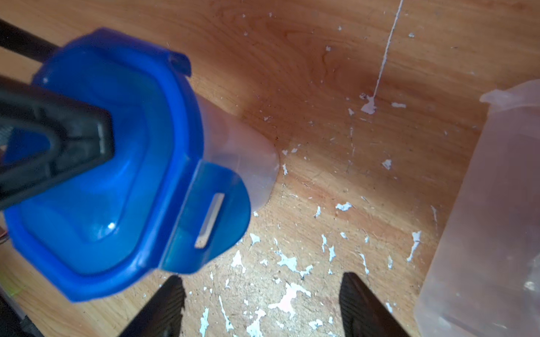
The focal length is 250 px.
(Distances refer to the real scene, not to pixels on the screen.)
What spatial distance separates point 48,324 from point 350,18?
0.420m

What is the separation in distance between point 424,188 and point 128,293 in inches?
10.97

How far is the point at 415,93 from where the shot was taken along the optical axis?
0.619 feet

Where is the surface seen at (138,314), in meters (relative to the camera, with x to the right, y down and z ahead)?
(-0.039, 0.040, 0.077)

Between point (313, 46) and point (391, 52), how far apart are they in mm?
62

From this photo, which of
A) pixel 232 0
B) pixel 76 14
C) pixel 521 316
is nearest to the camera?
pixel 521 316

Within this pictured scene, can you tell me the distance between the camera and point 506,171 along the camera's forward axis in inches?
6.81

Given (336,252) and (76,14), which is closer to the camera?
(336,252)

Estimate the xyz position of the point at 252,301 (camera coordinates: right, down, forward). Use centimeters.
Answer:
(-1.5, 10.3, 21.8)

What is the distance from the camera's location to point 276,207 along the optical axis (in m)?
0.215

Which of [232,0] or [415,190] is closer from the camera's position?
[415,190]

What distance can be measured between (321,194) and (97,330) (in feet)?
0.845

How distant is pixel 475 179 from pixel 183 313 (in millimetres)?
254

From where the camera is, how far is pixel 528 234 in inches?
6.67

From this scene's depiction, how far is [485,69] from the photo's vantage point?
17.7cm

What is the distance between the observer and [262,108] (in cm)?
22.1

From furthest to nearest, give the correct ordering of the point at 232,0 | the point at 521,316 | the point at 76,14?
the point at 76,14
the point at 232,0
the point at 521,316

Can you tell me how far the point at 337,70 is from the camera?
0.205 meters

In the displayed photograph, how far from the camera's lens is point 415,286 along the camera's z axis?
18.6 cm

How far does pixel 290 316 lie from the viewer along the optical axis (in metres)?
0.209

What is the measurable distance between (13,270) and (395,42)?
46.4 centimetres

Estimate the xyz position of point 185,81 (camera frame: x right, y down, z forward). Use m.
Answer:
(-0.034, -0.033, 0.097)

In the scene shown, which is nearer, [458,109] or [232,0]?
[458,109]
